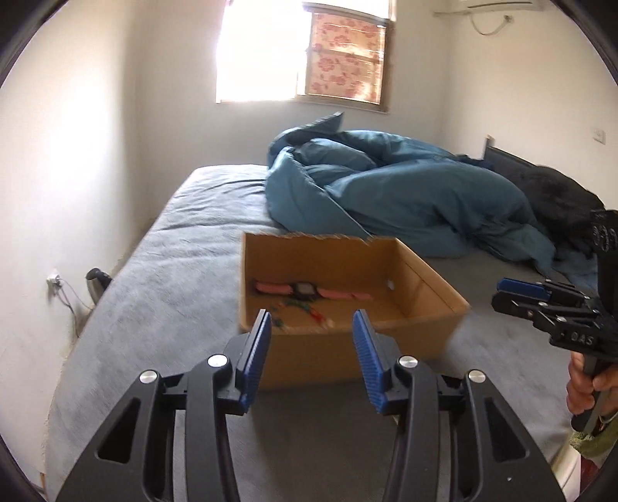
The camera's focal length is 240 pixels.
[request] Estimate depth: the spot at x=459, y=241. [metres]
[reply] 0.628 m
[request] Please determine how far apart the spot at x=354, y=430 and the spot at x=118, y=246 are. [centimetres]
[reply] 173.1 cm
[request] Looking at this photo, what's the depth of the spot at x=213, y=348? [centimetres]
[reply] 29.0 cm
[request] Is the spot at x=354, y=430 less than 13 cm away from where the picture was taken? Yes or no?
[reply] no
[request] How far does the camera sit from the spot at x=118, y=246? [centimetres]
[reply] 124.2 cm
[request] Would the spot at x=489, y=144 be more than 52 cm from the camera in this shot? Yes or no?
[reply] yes
